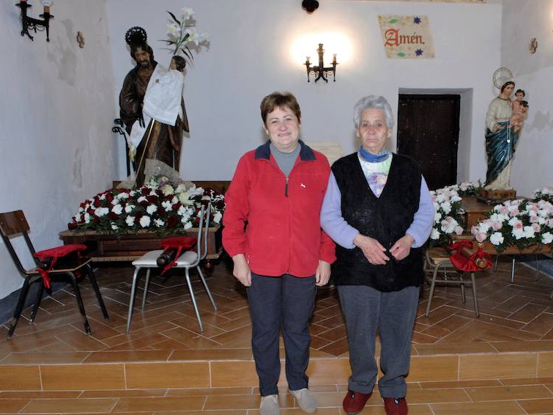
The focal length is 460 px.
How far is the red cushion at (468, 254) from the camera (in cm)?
345.1
